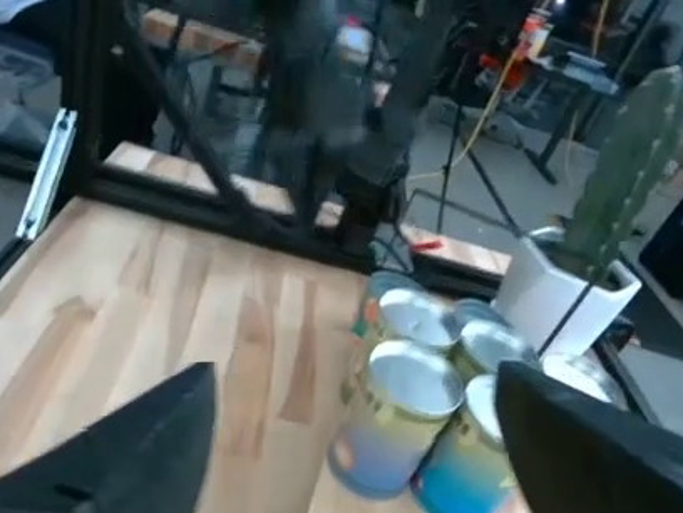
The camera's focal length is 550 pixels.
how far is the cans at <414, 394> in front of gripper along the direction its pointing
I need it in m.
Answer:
Estimated 0.212 m.
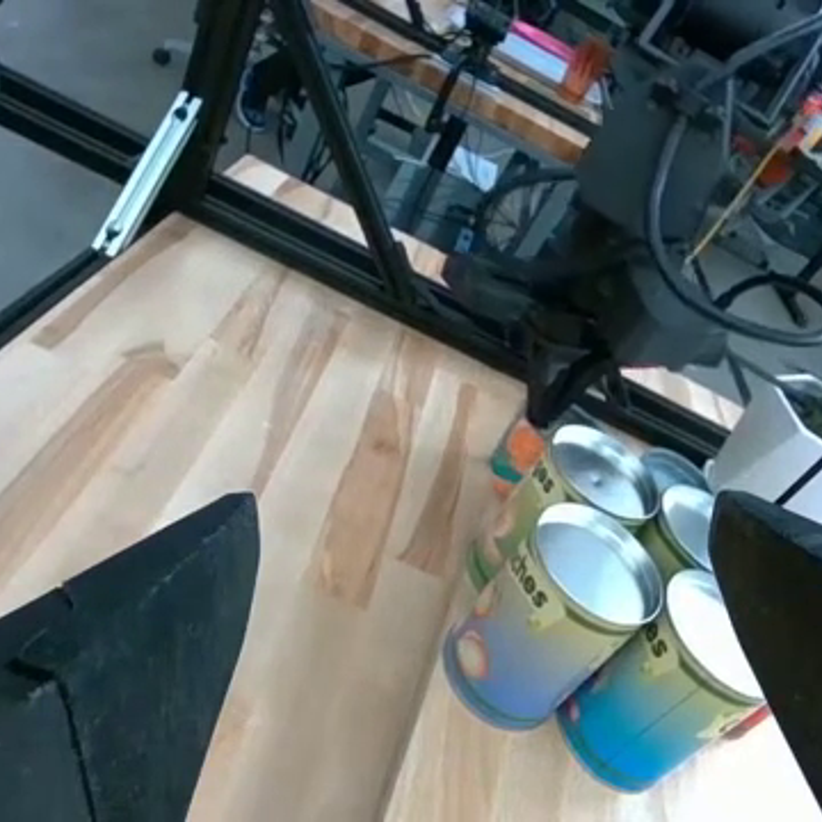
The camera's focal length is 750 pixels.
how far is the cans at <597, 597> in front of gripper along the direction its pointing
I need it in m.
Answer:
Estimated 0.182 m.
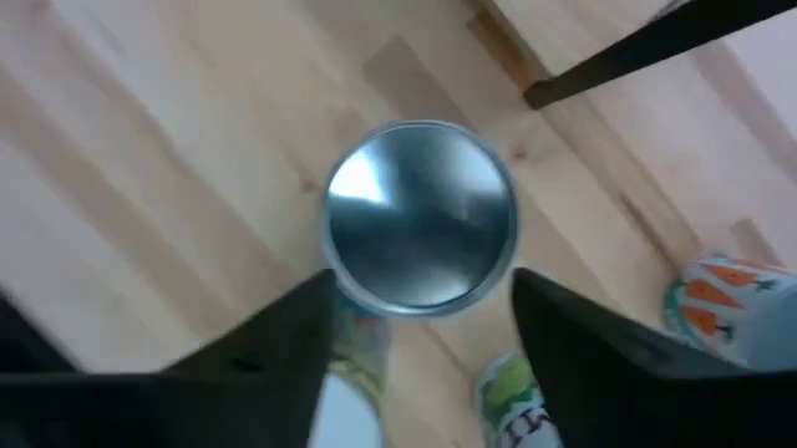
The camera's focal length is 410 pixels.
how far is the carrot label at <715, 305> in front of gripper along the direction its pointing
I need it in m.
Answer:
Estimated 0.072 m.
